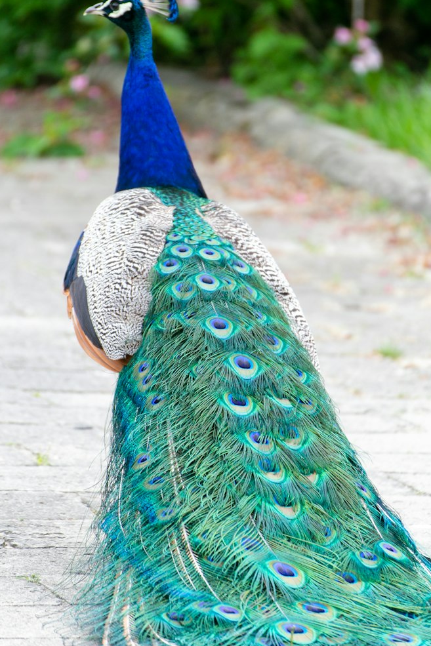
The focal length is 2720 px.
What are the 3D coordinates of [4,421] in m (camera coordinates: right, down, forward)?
(-0.62, 0.29, 8.03)

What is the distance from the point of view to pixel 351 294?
11.9 m

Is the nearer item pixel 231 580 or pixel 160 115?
pixel 231 580

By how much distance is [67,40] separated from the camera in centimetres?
2341

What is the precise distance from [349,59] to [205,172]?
2.67 metres

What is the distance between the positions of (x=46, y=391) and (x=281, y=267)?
3991 mm

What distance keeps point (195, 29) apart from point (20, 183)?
491 cm

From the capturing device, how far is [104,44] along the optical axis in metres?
18.6

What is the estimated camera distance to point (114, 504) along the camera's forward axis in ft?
17.9

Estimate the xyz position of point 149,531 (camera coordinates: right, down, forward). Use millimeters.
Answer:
(-125, 393, 5139)

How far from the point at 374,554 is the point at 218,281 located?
4.00 ft

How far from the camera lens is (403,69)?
19.2 m

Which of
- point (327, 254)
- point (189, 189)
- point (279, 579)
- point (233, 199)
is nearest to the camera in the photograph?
point (279, 579)

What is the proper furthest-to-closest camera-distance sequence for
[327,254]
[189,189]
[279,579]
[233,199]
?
[233,199] → [327,254] → [189,189] → [279,579]

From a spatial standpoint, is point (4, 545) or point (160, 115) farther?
point (160, 115)

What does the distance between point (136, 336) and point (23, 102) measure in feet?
53.6

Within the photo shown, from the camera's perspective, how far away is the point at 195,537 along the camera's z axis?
16.3 ft

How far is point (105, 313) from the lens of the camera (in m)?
6.19

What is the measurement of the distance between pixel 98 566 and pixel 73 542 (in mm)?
878

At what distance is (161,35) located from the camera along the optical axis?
16.9m

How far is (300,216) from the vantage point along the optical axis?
600 inches

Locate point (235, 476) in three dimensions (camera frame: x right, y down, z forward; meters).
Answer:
(0.04, 0.29, 5.15)

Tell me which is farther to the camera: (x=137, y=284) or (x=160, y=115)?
(x=160, y=115)
